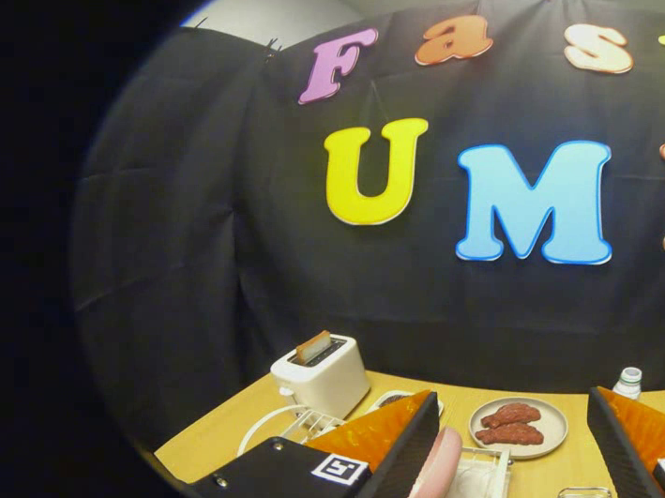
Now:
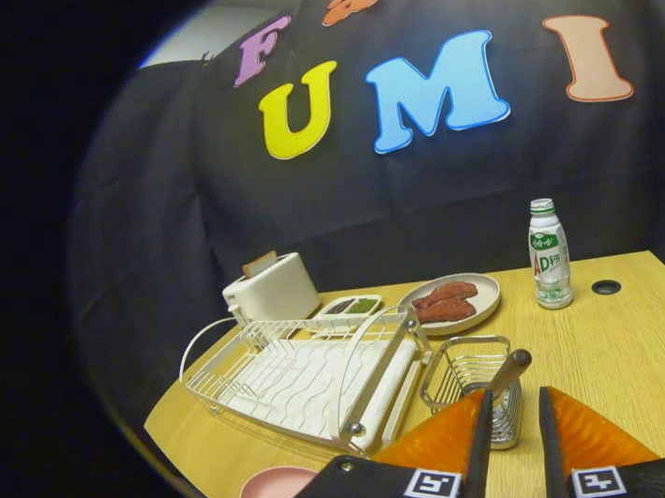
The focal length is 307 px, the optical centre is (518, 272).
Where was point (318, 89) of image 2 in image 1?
[401, 151]
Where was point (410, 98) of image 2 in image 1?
[507, 205]
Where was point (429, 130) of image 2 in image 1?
[522, 252]
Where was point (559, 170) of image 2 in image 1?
[636, 317]
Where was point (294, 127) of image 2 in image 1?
[364, 188]
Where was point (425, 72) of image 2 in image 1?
[530, 179]
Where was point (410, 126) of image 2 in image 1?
[502, 239]
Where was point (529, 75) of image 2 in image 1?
[635, 213]
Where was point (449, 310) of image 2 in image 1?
[520, 435]
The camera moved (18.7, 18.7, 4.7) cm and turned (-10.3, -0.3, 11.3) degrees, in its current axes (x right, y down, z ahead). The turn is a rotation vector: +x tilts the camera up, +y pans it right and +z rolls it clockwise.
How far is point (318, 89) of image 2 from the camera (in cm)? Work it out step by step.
Same point in image 1: (401, 151)
Lens distortion: too large to triangulate
Estimated depth: about 54.0 cm
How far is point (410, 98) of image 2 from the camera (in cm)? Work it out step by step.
Same point in image 1: (507, 205)
Lens distortion: too large to triangulate
Estimated depth: about 56.6 cm
